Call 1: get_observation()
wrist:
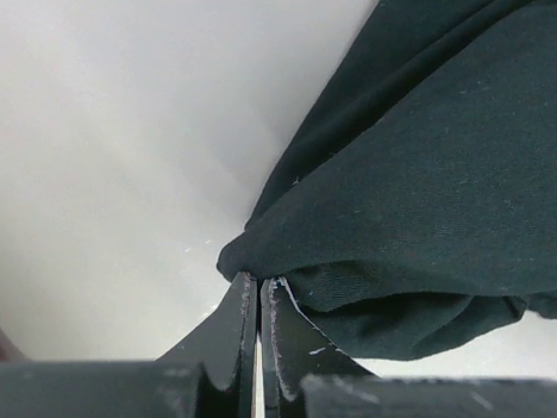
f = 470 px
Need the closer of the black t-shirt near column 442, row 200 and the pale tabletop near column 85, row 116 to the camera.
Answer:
The black t-shirt is in front.
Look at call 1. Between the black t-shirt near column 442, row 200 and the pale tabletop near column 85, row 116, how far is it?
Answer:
approx 21.6 cm
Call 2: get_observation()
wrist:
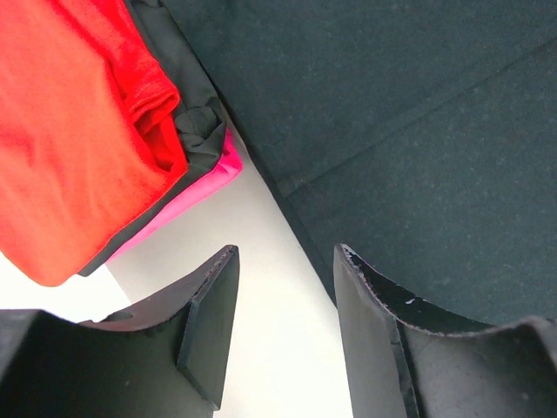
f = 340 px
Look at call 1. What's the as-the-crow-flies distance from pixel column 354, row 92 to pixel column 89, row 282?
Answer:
I get 20.9 cm.
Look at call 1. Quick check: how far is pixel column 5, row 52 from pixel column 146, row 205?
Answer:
Approximately 13.1 cm.
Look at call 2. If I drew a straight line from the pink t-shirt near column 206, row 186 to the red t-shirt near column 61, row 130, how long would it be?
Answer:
My estimate is 10.2 cm.
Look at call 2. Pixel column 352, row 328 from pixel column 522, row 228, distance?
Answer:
Close to 17.5 cm.
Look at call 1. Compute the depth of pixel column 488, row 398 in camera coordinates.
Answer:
The camera is 3.3 cm from pixel column 488, row 398.
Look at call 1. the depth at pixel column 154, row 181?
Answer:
About 29.0 cm from the camera.
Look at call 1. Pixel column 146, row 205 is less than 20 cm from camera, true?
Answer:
No.
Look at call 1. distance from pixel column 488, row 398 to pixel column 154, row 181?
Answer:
It's about 27.5 cm.
